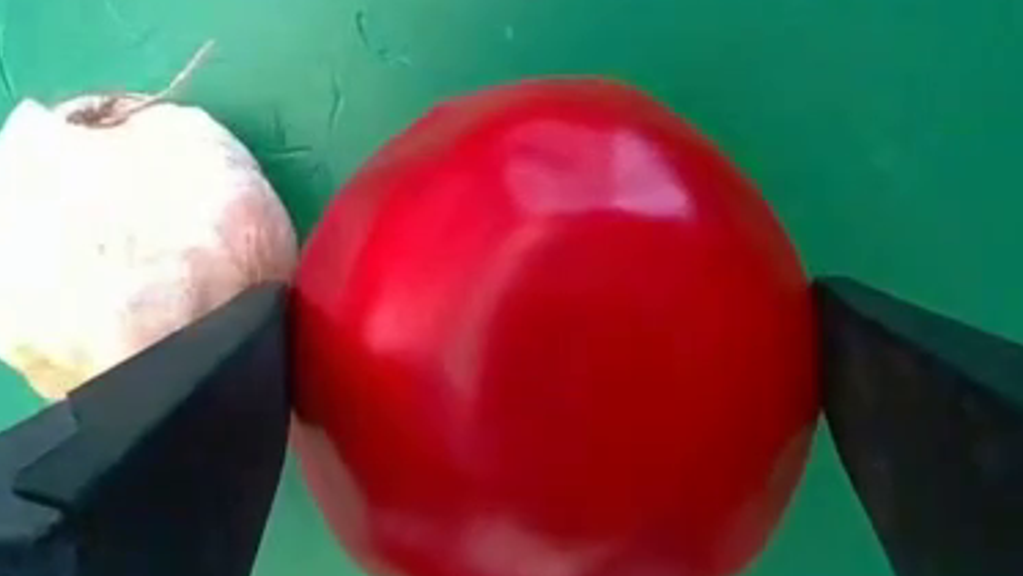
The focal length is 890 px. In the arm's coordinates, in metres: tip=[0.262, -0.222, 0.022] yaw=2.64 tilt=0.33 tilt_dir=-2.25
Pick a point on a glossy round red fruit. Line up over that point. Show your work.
Glossy round red fruit: pixel (544, 349)
Spot straight below the gripper: (544, 332)
Error right in the image ≈ -0.003 m
Error up in the image ≈ 0.003 m
Image right, in the arm's axes = (cos(yaw), sin(yaw)) = (cos(2.64), sin(2.64)) = (-0.877, 0.481)
Image up, in the arm's axes = (-sin(yaw), cos(yaw)) = (-0.481, -0.877)
Move = error right × image right + error up × image up = -0.003 × (-0.877, 0.481) + 0.003 × (-0.481, -0.877) = (0.001, -0.004) m
New position = tip + move = (0.262, -0.222) + (0.001, -0.004) = (0.263, -0.226) m
Length of the move = √(0.001² + (-0.004)²) = 0.004 m
Lined up to begin with (within 0.02 m)? 0.004 < 0.02, so yes
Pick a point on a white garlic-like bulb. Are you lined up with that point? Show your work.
White garlic-like bulb: pixel (105, 234)
Spot straight below the gripper: (544, 332)
Error right in the image ≈ -0.052 m
Error up in the image ≈ 0.013 m
Image right, in the arm's axes = (cos(yaw), sin(yaw)) = (cos(2.64), sin(2.64)) = (-0.877, 0.481)
Image up, in the arm's axes = (-sin(yaw), cos(yaw)) = (-0.481, -0.877)
Move = error right × image right + error up × image up = -0.052 × (-0.877, 0.481) + 0.013 × (-0.481, -0.877) = (0.039, -0.036) m
New position = tip + move = (0.262, -0.222) + (0.039, -0.036) = (0.301, -0.258) m
Length of the move = √(0.039² + (-0.036)²) = 0.053 m
Lined up (within 0.02 m)? 0.053 ≥ 0.02, so no
